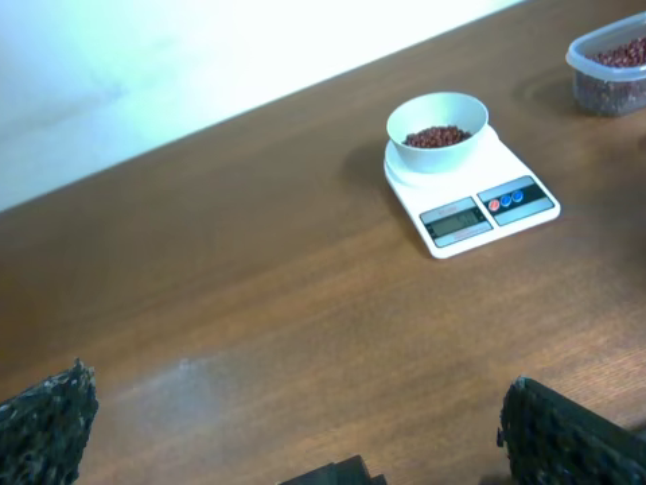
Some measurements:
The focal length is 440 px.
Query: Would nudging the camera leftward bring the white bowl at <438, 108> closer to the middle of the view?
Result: No.
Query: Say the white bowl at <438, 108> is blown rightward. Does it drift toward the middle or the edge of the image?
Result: The edge.
